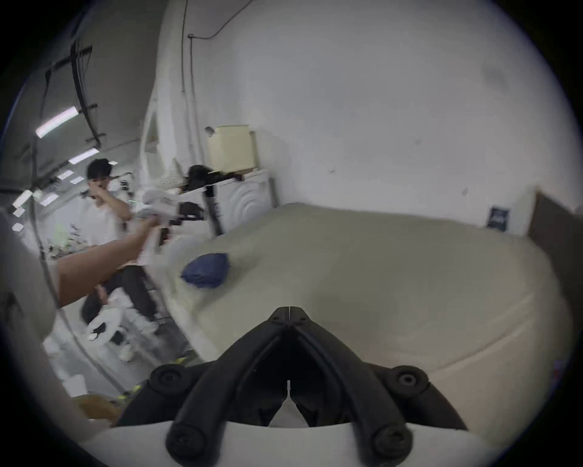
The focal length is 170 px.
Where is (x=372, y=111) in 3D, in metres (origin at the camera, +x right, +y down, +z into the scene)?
(0.535, -0.812, 0.872)

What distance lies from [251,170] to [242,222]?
58.7 centimetres

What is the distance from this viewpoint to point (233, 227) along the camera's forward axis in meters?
1.331

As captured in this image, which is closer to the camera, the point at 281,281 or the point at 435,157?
the point at 281,281

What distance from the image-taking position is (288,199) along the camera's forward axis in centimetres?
166.9

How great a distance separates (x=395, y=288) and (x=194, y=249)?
3.448 feet

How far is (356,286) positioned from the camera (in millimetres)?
500

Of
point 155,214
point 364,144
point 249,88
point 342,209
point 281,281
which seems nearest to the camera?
point 155,214

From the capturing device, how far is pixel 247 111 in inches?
59.96

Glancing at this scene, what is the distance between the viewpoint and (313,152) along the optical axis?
4.253ft

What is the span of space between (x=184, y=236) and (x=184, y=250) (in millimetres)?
97

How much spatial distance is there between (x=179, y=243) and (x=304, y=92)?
1.475 m

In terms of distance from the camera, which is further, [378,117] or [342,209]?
[342,209]

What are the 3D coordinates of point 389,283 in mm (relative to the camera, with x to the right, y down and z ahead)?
(313, 159, 481)

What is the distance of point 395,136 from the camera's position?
86.0 cm

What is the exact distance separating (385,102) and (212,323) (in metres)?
1.441

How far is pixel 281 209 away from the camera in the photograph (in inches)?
55.99

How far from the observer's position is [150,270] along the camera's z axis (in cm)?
84.3

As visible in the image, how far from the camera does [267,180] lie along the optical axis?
5.064 ft

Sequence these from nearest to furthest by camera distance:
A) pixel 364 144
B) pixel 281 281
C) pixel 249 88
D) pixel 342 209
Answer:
1. pixel 281 281
2. pixel 364 144
3. pixel 342 209
4. pixel 249 88

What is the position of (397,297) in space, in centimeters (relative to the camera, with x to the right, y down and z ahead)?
(31.2, 18.7, 42.2)

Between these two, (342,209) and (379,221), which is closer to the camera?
(379,221)

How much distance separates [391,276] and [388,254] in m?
0.140
